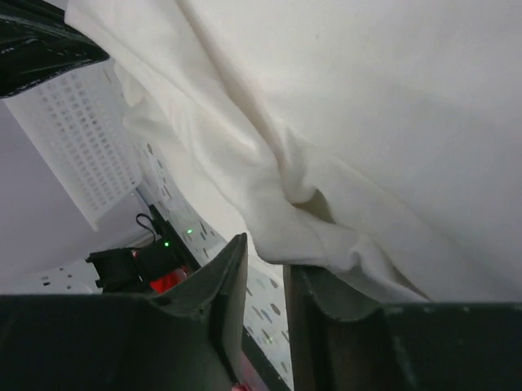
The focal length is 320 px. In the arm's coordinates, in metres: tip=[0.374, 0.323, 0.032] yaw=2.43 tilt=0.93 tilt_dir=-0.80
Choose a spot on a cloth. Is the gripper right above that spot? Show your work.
Cloth: at (345, 130)
Going straight down, the gripper lands at: (285, 226)
Offset right in the image ~ 0.023 m
Offset up in the image ~ 0.066 m
Image right, in the arm's axes = (cos(yaw), sin(yaw)) = (cos(2.43), sin(2.43)) = (-0.757, 0.653)
Image up, in the arm's axes = (-sin(yaw), cos(yaw)) = (-0.653, -0.757)
Move = offset right * image right + offset up * image up = 0.023 * (-0.757, 0.653) + 0.066 * (-0.653, -0.757) = (-0.061, -0.035) m
Target = tip + move = (0.374, 0.323) + (-0.061, -0.035) = (0.313, 0.288) m
Distance to move = sqrt((-0.061)**2 + (-0.035)**2) = 0.070 m
Lined up (within 0.02 m)? 0.070 >= 0.02, so no
